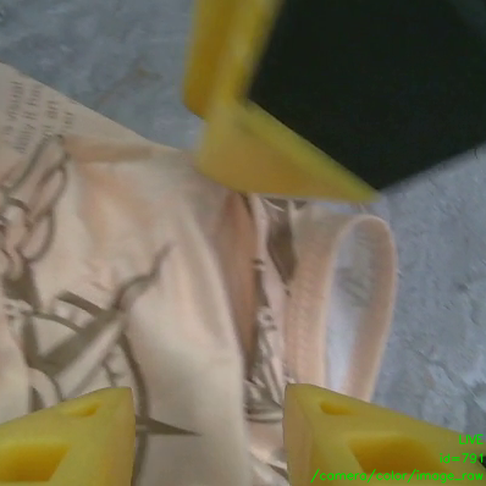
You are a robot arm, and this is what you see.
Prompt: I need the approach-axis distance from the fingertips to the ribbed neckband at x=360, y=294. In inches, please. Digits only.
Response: 3.7

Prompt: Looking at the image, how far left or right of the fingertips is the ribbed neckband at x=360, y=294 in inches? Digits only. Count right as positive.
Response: 2.5

